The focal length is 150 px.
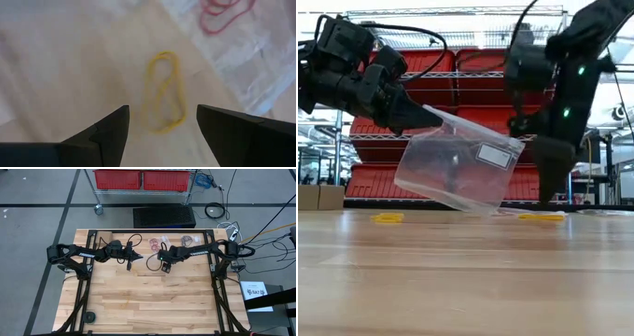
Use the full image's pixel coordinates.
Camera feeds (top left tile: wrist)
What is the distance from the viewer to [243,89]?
160 mm

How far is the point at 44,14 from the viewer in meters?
0.124

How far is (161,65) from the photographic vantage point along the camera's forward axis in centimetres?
14.3

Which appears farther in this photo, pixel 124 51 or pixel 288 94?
pixel 288 94

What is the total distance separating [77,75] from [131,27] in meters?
0.064

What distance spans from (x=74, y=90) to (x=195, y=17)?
13.1cm

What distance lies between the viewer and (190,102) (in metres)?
0.150

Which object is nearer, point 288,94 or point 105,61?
point 105,61

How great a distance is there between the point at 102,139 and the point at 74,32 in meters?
0.102

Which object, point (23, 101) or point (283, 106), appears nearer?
point (23, 101)

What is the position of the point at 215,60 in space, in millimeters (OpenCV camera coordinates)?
(68, -23, 153)

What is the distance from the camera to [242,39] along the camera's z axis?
15.7 centimetres

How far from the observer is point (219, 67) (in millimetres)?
154

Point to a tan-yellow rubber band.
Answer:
[163,90]

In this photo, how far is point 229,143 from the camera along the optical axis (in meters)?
0.066

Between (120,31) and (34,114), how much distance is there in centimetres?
10.0

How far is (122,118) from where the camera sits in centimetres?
8.8

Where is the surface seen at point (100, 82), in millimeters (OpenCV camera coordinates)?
(-42, -1, 134)
